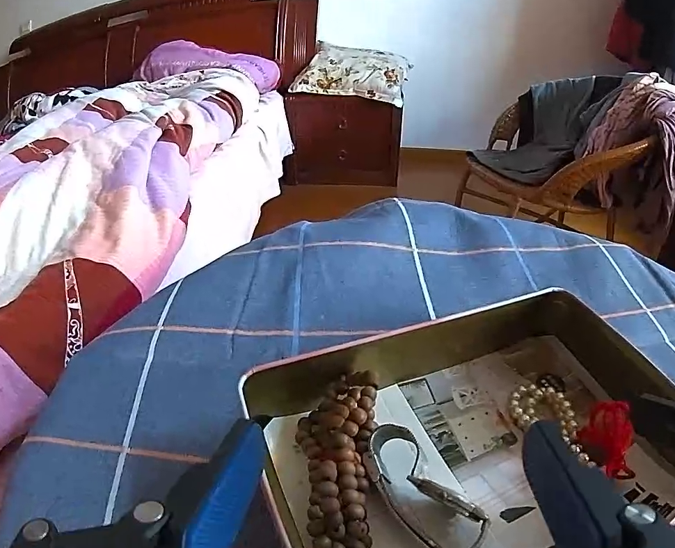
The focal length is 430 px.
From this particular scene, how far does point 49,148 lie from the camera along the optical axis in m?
0.838

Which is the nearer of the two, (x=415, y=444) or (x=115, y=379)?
(x=415, y=444)

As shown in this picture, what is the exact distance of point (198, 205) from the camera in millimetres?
851

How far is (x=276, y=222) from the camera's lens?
5.670 ft

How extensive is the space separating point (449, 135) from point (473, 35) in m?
0.596

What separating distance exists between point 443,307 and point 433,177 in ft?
6.355

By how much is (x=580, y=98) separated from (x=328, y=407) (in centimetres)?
134.7

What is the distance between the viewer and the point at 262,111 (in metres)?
1.544

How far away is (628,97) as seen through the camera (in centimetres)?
80.6

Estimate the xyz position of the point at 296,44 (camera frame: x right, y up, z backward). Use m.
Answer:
(-0.219, 1.066, -1.786)

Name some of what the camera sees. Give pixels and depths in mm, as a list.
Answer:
- watch (429, 488): 158 mm

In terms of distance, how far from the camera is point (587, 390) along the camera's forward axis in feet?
0.703

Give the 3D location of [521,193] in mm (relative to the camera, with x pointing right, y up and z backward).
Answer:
(449, 207, -979)

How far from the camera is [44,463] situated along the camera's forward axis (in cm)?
17.3

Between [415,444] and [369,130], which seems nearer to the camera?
[415,444]

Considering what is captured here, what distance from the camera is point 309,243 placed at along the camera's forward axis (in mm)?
335

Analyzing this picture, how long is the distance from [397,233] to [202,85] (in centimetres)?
128.2

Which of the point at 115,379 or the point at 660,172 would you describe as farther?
the point at 660,172
